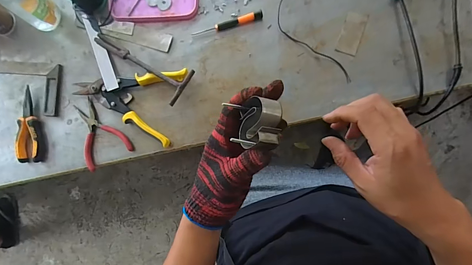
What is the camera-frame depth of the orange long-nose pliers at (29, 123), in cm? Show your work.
Opposite edges: (28, 84), (25, 163)
Real size across the line of sight ≈ 16.6 cm
Apparent size = √((28 − 25)² + (163 − 84)²) = 79 px
Focal length ≈ 280 px
Distance from the camera = focal length × real size ÷ apparent size = 280 × 16.6 ÷ 79 = 58.8 cm
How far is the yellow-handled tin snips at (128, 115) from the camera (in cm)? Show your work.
Opposite edges: (75, 83), (180, 83)
Real size across the line of sight ≈ 21.3 cm
Apparent size = 180 − 75 = 105 px
Distance from the camera = focal length × real size ÷ apparent size = 280 × 21.3 ÷ 105 = 56.8 cm
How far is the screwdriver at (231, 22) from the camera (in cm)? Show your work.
Opposite edges: (192, 35), (263, 14)
Real size across the line of sight ≈ 14.7 cm
Apparent size = √((263 − 192)² + (35 − 14)²) = 74 px
Distance from the camera = focal length × real size ÷ apparent size = 280 × 14.7 ÷ 74 = 55.6 cm
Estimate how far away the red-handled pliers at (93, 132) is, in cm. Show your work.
Opposite edges: (74, 105), (134, 150)
Real size across the line of sight ≈ 15.6 cm
Apparent size = √((134 − 74)² + (150 − 105)²) = 75 px
Distance from the camera = focal length × real size ÷ apparent size = 280 × 15.6 ÷ 75 = 58.2 cm
